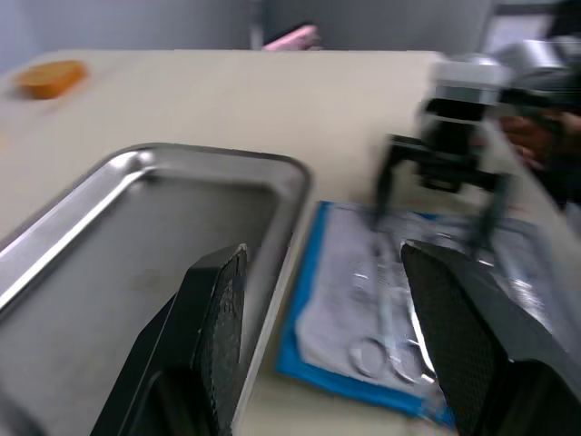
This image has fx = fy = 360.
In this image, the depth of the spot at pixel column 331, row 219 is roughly 30 cm.
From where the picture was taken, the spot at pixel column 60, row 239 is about 29 cm away.
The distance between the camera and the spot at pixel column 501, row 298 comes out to 7 cm.
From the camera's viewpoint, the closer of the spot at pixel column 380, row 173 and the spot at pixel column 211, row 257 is the spot at pixel column 211, row 257.
